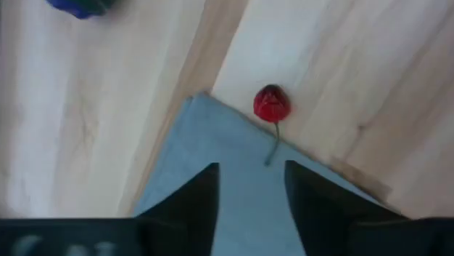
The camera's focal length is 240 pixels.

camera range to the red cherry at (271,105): 14.7 centimetres
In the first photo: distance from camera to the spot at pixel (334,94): 14.1 centimetres
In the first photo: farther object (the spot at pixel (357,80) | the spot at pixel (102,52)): the spot at pixel (102,52)
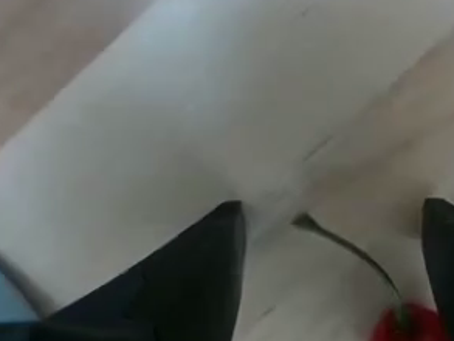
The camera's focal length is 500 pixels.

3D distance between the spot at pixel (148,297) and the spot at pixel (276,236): 4.6 centimetres
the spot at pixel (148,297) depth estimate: 6.7 centimetres
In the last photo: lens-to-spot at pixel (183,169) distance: 10.6 centimetres
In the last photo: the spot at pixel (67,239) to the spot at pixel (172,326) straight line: 5.5 centimetres
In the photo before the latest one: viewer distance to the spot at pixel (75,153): 23.4 centimetres
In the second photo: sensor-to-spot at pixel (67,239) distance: 11.2 centimetres
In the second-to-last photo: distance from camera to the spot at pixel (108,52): 19.2 centimetres
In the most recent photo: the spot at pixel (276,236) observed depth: 10.8 centimetres
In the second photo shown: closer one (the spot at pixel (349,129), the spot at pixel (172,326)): the spot at pixel (172,326)
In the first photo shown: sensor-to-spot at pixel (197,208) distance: 6.5 centimetres
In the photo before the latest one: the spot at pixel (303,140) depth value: 15.4 centimetres
